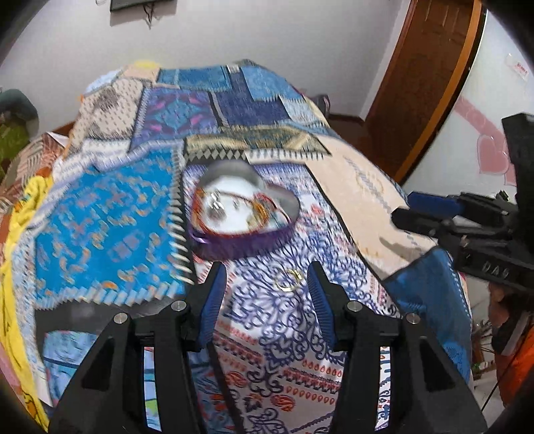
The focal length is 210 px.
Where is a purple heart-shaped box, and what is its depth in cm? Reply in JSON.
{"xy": [246, 242], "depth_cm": 15.8}
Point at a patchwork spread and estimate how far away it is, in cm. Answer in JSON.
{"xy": [109, 217], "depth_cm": 17.2}
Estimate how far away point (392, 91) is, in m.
1.42
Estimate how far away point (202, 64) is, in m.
1.03
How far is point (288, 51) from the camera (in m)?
1.15
